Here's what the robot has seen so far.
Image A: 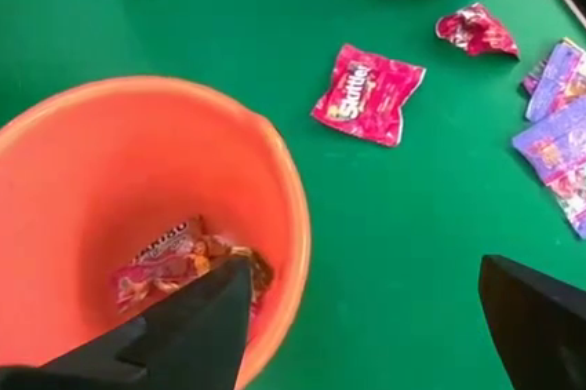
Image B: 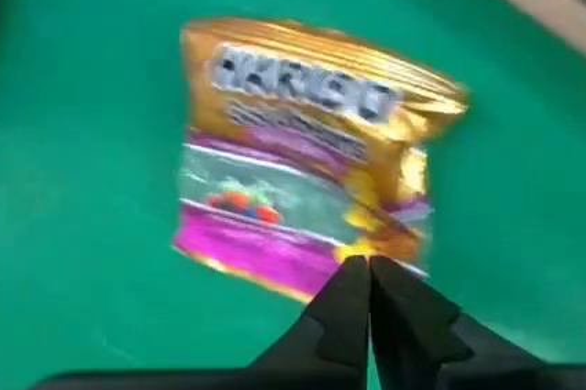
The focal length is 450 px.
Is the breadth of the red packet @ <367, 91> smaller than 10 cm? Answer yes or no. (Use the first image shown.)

Yes.

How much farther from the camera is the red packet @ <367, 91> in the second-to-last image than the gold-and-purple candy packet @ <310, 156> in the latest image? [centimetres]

25.3

